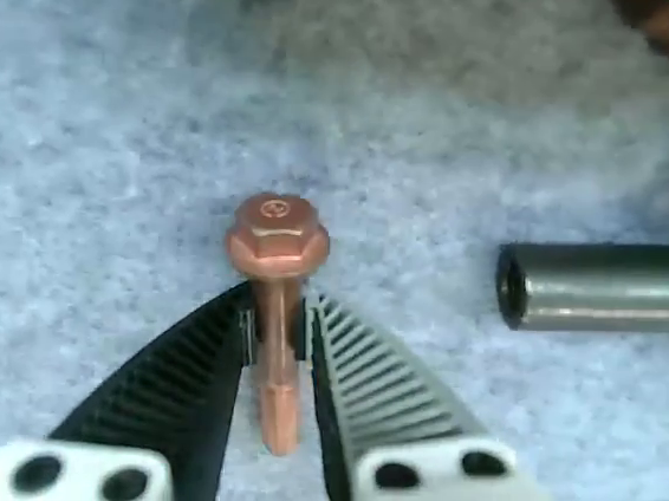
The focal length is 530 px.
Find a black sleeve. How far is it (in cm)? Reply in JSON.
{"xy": [586, 284], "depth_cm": 9.7}
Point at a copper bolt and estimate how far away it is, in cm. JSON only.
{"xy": [275, 244], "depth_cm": 9.8}
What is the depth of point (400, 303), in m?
0.118
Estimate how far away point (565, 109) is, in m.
0.095
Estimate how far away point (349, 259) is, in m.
0.113
